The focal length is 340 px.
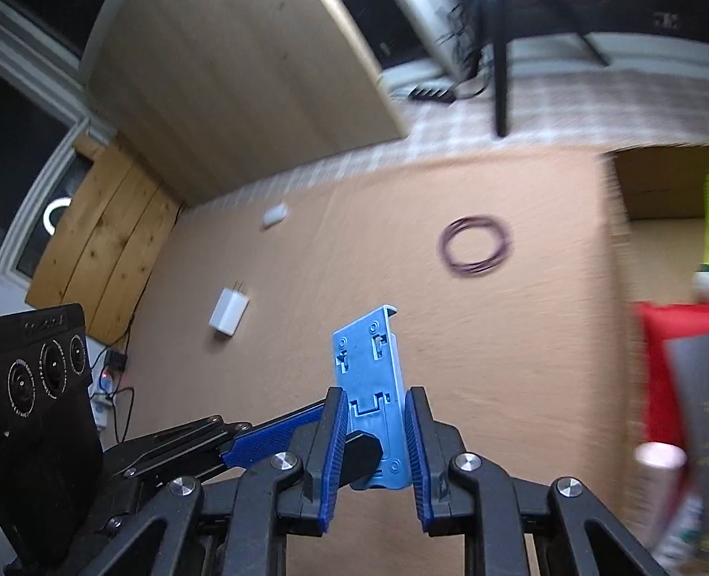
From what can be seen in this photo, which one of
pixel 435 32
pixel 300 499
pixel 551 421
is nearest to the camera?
pixel 300 499

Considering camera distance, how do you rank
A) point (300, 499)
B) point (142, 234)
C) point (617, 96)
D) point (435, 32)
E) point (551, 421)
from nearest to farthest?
point (300, 499) → point (551, 421) → point (617, 96) → point (435, 32) → point (142, 234)

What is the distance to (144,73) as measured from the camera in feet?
1.257

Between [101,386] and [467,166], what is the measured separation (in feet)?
2.543

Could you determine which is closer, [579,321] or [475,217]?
[579,321]

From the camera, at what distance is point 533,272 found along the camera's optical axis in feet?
0.664

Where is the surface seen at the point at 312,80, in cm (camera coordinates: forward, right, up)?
(33.1, -5.0, 23.9)

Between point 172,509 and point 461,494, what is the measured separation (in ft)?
0.218

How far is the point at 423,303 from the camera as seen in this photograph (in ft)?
0.794

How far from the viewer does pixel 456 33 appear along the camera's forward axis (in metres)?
0.281

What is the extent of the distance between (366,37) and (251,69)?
6.68 inches

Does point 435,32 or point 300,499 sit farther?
point 435,32

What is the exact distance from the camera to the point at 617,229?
0.140m

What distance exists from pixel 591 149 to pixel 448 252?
0.157m

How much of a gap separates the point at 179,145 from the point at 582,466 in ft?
2.268

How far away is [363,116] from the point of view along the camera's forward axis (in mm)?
351

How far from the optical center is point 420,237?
10.73 inches

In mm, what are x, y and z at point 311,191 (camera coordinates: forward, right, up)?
(406, -54, 121)

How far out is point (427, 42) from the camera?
13.01 inches

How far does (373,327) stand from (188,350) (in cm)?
36.7

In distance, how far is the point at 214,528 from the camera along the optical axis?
5.7 centimetres

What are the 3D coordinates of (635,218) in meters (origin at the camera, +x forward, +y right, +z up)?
(0.164, 0.188, 0.052)

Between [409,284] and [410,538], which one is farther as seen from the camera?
[409,284]
